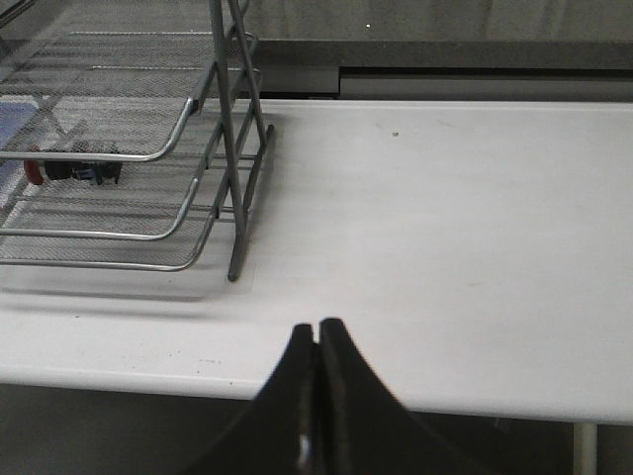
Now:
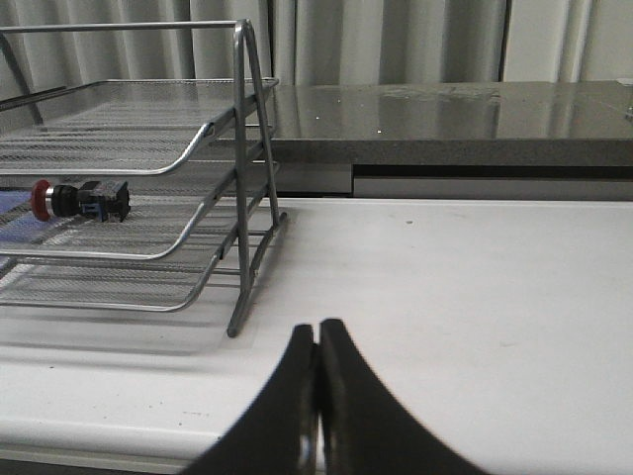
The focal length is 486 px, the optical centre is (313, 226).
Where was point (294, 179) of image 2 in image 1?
[278, 81]
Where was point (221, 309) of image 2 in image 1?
[219, 248]
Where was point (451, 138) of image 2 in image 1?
[443, 37]
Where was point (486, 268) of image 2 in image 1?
[464, 194]
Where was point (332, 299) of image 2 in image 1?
[321, 234]
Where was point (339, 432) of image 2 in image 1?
on the gripper
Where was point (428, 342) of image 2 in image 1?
[406, 283]
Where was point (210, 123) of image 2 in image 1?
[194, 99]
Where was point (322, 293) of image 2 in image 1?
[312, 228]
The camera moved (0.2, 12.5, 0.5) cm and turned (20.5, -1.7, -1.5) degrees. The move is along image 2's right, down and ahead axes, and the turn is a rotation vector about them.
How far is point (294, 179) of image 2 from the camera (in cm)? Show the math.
In image 1: (278, 81)
Lens distortion: small
Without the rotation = (278, 81) rotated by (-20.5, 1.7, 1.5) degrees = (295, 258)
Disparity in y = 258 − 179 = 79 px
Pixels from centre = 258 − 226 = 32 px
Depth = (focal length × move down − pixels from centre × move ahead) ÷ disparity = (486 × 12.5 − 32 × 0.5) ÷ 79 = (6075 − 16) ÷ 79 = 6059 ÷ 79 = 76.7 cm
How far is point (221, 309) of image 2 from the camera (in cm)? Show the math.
In image 1: (219, 248)
Lens distortion: small
Without the rotation = (219, 248) rotated by (-20.5, 1.7, 1.5) degrees = (224, 430)
Disparity in y = 430 − 309 = 121 px
Pixels from centre = 430 − 226 = 204 px
Depth = (focal length × move down − pixels from centre × move ahead) ÷ disparity = (486 × 12.5 − 204 × 0.5) ÷ 121 = (6075 − 102) ÷ 121 = 5973 ÷ 121 = 49.4 cm
